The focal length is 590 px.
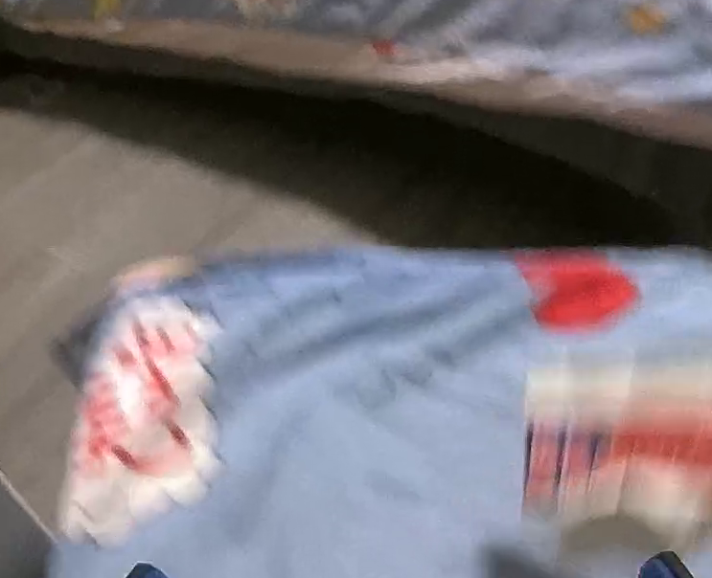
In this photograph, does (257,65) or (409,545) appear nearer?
(409,545)

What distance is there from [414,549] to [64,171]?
0.932 meters

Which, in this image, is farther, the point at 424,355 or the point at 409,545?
the point at 424,355

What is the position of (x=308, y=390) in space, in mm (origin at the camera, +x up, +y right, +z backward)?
(-53, -25, -306)

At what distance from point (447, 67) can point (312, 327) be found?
1.552 ft

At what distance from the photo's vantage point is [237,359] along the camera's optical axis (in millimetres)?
305

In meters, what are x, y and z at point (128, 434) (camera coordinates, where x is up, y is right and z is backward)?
(-0.067, -0.112, -0.267)

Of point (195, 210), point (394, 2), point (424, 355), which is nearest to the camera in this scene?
point (424, 355)

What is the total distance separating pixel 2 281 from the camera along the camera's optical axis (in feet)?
2.380

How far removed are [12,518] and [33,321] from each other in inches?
21.04

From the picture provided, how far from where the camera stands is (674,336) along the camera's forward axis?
0.359 m

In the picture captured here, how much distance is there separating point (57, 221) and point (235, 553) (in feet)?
2.458

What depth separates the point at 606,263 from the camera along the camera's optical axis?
1.301 ft

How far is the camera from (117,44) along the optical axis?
0.987 meters

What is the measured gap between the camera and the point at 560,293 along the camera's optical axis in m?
0.368

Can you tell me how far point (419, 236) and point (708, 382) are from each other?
0.637m

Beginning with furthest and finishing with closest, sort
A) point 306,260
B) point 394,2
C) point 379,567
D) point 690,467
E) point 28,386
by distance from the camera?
point 394,2 → point 28,386 → point 306,260 → point 379,567 → point 690,467

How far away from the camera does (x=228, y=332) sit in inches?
12.31

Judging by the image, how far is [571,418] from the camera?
0.673 feet

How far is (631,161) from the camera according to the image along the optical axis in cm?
64.0

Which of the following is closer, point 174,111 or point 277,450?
point 277,450

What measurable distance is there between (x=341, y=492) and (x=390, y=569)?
45 mm

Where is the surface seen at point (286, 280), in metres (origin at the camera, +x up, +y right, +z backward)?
(0.005, -0.042, -0.357)
